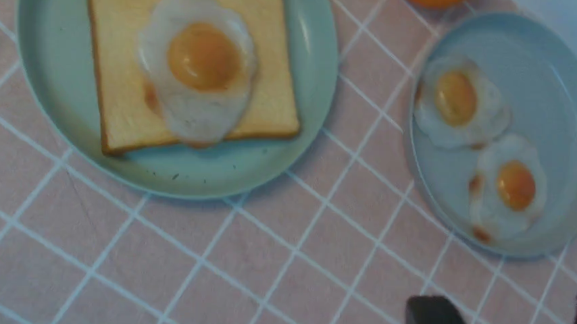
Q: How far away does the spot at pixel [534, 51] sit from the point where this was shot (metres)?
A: 0.496 m
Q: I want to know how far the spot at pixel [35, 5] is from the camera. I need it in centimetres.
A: 32.7 cm
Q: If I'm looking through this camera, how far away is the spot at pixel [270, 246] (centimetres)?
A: 38.1 cm
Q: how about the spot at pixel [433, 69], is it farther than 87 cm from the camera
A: no
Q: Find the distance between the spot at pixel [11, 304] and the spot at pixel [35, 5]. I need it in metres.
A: 0.158 m
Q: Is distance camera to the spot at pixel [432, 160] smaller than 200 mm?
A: no
